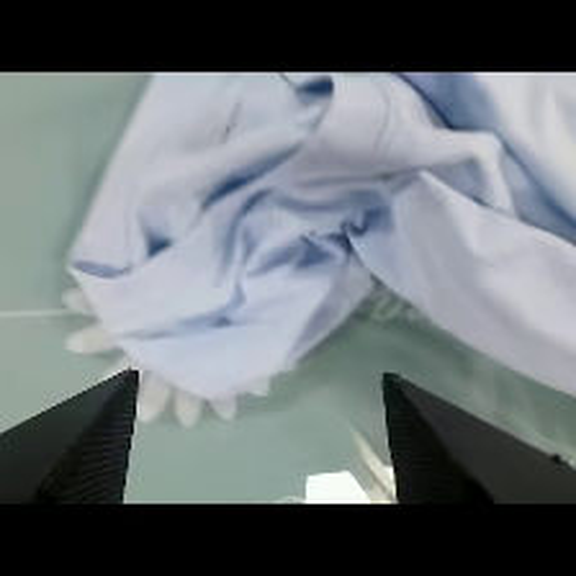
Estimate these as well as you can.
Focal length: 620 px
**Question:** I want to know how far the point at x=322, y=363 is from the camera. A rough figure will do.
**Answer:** Somewhere near 32 centimeters.

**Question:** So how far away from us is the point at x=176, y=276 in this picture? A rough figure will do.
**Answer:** Estimated at 29 centimeters.

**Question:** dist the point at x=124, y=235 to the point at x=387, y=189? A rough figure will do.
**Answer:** About 13 centimeters, straight-line.

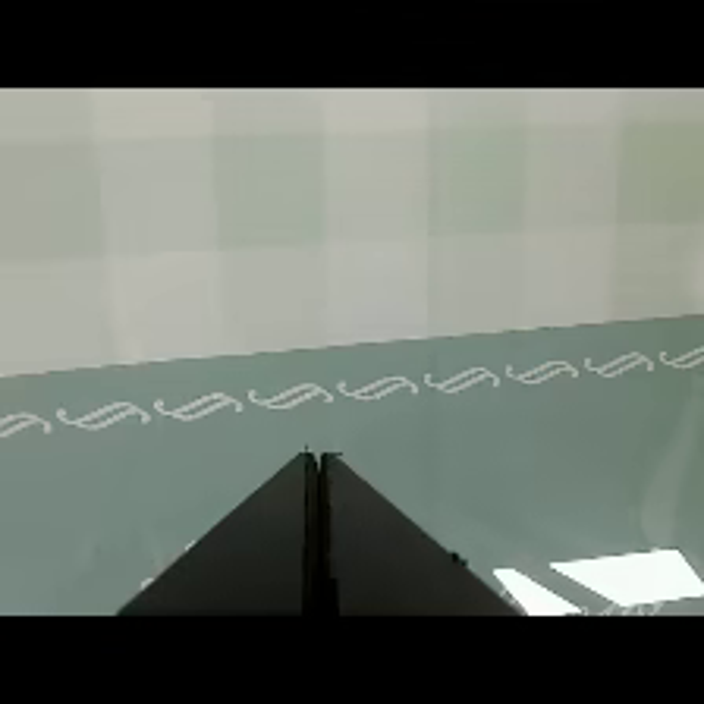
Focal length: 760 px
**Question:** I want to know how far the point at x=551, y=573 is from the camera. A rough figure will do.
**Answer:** Somewhere near 34 centimeters.

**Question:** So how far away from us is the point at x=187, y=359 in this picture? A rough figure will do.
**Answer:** Estimated at 28 centimeters.

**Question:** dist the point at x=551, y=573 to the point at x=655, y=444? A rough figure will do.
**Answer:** About 7 centimeters, straight-line.

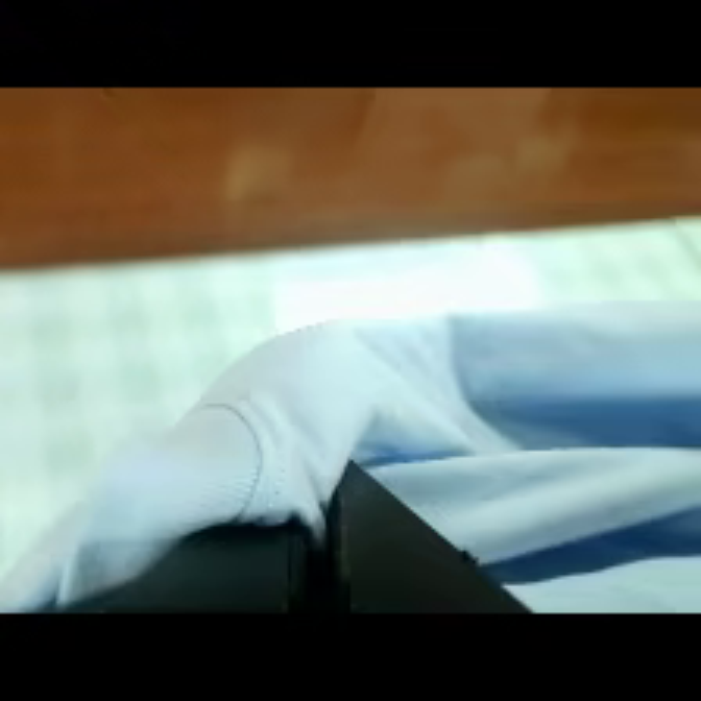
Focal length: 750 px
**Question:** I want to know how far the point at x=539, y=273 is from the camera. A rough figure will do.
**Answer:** Somewhere near 93 centimeters.

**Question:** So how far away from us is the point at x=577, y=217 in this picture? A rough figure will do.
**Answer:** Estimated at 101 centimeters.

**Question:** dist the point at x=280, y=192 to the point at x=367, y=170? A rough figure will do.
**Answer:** About 12 centimeters, straight-line.

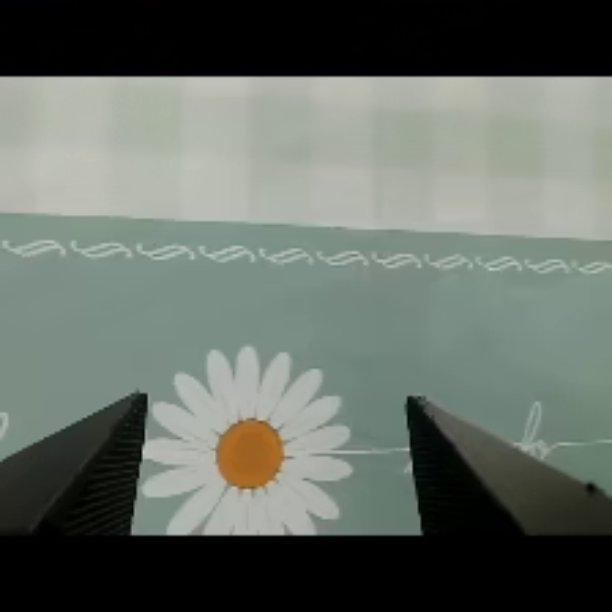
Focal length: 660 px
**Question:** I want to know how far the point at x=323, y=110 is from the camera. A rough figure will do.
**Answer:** Somewhere near 40 centimeters.

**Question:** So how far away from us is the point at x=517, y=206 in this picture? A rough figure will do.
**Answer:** Estimated at 42 centimeters.

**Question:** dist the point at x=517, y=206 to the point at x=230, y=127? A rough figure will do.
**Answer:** About 19 centimeters, straight-line.

